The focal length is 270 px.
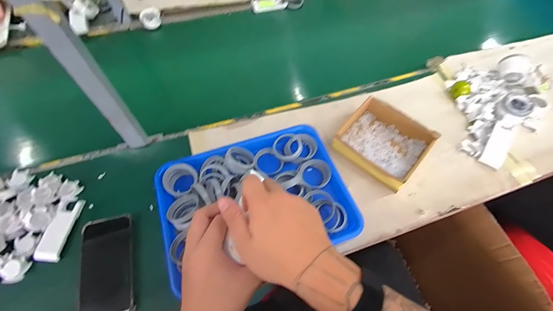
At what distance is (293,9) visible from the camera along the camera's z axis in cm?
86.7

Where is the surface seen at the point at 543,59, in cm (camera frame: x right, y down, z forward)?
(77.4, -27.9, 77.1)

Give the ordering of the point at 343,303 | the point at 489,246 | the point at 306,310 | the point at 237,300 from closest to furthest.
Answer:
the point at 343,303
the point at 237,300
the point at 306,310
the point at 489,246

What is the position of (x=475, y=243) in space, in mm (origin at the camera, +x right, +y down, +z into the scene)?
(602, 266, 803)

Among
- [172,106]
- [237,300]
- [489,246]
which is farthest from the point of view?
[172,106]

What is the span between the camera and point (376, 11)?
1.50 m

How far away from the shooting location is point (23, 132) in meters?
1.15

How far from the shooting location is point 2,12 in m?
0.78

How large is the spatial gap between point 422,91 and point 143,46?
81.2cm

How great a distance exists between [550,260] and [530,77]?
576 millimetres

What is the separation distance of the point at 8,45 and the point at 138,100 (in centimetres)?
35.0

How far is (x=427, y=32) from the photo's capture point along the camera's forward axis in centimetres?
146.2

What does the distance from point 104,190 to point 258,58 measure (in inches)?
27.93

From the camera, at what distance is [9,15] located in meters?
0.78

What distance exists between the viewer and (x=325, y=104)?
635 millimetres

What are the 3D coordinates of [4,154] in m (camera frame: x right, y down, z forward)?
(-1.240, -0.004, 1.212)

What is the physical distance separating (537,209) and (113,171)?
1099 mm

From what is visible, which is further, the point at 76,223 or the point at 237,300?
the point at 76,223

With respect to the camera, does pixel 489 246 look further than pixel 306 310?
Yes

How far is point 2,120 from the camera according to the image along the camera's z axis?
3.494ft

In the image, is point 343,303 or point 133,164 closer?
point 343,303

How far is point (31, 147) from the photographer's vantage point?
1249mm

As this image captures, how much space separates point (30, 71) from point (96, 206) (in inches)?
28.01
